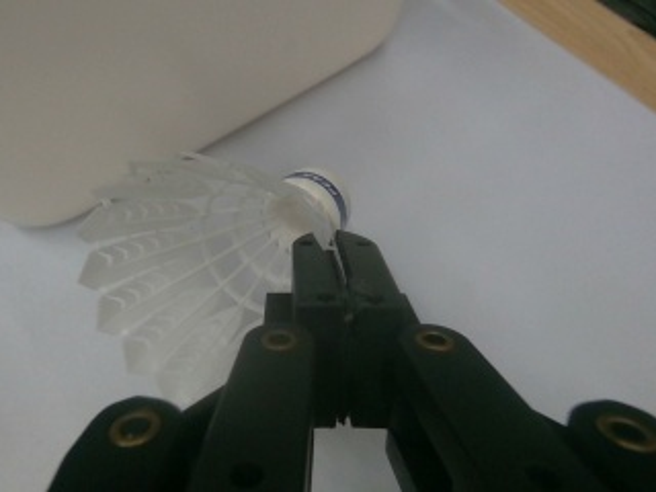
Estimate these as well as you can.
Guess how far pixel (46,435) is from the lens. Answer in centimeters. Looks like 15.8 cm.
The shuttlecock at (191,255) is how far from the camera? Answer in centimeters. 13.6 cm, roughly.
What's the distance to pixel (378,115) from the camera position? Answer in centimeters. Estimated at 25.0 cm.
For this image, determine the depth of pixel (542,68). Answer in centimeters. Estimated at 28.6 cm.
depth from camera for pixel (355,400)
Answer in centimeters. 7.9 cm or so.
